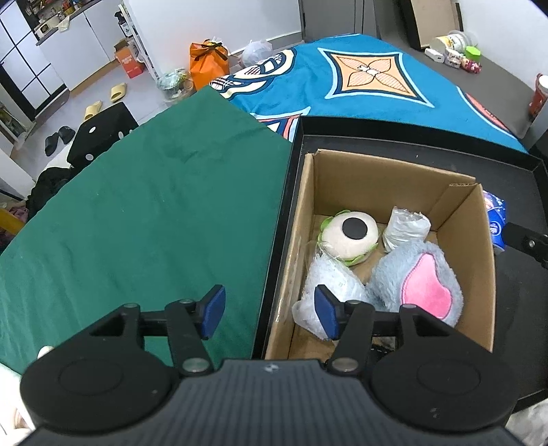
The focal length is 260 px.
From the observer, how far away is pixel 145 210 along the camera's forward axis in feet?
1.048

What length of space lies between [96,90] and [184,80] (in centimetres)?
117.6

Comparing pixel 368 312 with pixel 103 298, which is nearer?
pixel 368 312

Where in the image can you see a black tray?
(527,308)

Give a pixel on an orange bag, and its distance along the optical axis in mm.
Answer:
[207,63], 971 mm

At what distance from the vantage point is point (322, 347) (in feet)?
0.666

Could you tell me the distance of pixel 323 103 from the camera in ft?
1.151

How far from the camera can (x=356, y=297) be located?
182 mm

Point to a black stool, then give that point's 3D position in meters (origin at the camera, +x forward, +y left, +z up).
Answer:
(102, 133), at (0.792, 0.654, 0.372)

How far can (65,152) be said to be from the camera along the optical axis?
3.682ft

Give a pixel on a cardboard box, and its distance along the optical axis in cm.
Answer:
(383,171), 18.3 cm

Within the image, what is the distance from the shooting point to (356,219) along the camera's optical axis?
220 mm

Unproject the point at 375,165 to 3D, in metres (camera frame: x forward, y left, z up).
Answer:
(0.181, -0.081, 0.049)

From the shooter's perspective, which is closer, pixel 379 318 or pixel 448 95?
pixel 379 318

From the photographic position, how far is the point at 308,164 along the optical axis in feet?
0.590

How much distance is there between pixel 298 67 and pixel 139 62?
1.589 meters

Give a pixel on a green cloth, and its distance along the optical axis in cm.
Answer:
(137, 206), 32.6 cm

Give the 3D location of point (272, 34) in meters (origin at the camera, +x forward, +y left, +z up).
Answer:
(1.172, -0.018, 1.137)

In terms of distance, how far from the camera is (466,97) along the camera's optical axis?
312mm

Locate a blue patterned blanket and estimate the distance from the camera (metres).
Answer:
(370, 68), 0.376 metres

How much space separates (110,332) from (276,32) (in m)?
1.625

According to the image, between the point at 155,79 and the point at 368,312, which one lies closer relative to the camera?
the point at 368,312

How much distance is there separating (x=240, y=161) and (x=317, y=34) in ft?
4.547
